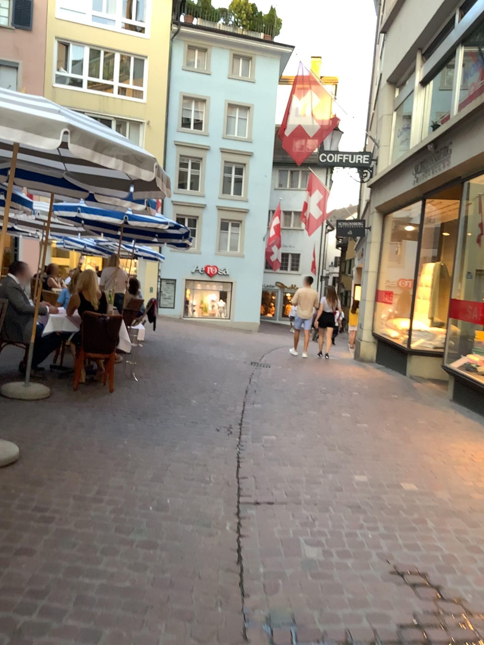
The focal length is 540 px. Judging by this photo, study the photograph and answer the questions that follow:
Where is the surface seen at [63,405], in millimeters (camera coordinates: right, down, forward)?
(-1644, 834, 4977)

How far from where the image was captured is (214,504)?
333cm

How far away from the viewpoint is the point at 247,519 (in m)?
3.16

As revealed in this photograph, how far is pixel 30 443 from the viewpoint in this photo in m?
3.92

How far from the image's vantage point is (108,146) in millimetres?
2826

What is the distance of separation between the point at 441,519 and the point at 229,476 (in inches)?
55.6

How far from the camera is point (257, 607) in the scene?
231 centimetres

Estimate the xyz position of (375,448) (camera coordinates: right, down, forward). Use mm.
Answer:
(1133, 1120, 4535)

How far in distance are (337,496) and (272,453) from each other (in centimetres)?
89

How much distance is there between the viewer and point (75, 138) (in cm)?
275

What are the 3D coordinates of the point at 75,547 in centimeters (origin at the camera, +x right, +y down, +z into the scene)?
(-80, 112, 262)

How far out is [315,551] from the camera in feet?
9.22

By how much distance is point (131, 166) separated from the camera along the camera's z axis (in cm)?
294

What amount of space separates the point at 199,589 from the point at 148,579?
0.23 meters

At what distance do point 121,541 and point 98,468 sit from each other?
979 mm

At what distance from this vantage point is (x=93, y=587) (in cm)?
231
